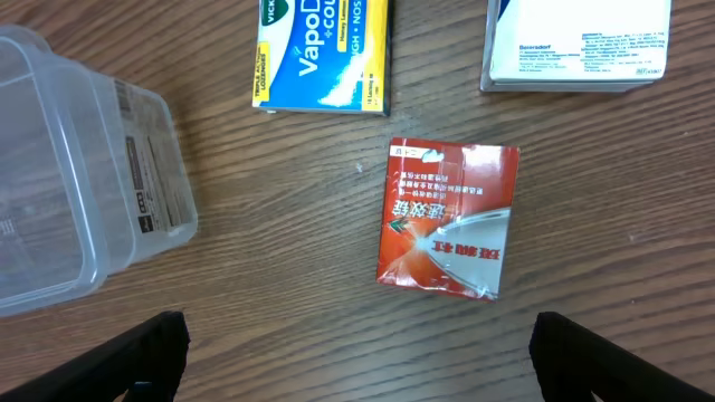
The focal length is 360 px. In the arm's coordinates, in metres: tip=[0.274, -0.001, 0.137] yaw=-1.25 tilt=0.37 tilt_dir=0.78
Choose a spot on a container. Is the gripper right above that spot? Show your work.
Container: at (97, 208)
Where the gripper would land: (389, 240)
Gap right in the picture: about -0.132 m
Gap up in the picture: about 0.022 m
Picture right, in the arm's axes = (cos(yaw), sin(yaw)) = (cos(-1.25), sin(-1.25)) = (0.315, -0.949)
Picture up, in the arm's axes = (-sin(yaw), cos(yaw)) = (0.949, 0.315)
Move = gap right * picture right + gap up * picture up = -0.132 * (0.315, -0.949) + 0.022 * (0.949, 0.315) = (-0.021, 0.132) m
New position = tip + move = (0.274, -0.001) + (-0.021, 0.132) = (0.253, 0.131) m
Length of the move = sqrt((-0.021)^2 + 0.132^2) = 0.134 m
Lined up (within 0.02 m)? 0.134 >= 0.02, so no
